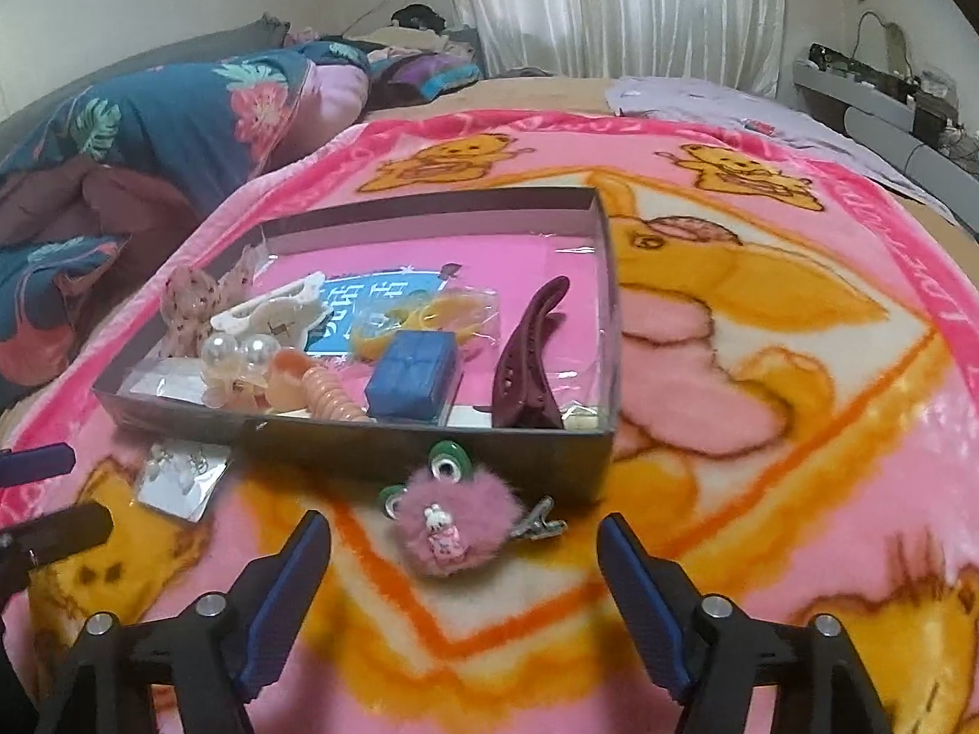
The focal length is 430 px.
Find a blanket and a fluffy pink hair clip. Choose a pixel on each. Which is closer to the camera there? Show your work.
Blanket: at (820, 437), depth ≈ 14.4 cm
Fluffy pink hair clip: at (454, 516), depth ≈ 12.1 cm
Comparison: 12.1 < 14.4
Closer to the camera: fluffy pink hair clip
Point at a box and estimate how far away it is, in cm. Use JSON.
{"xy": [562, 466], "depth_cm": 13.1}
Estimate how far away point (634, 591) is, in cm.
8.5
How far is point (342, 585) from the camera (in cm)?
13.8
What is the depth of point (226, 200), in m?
0.457
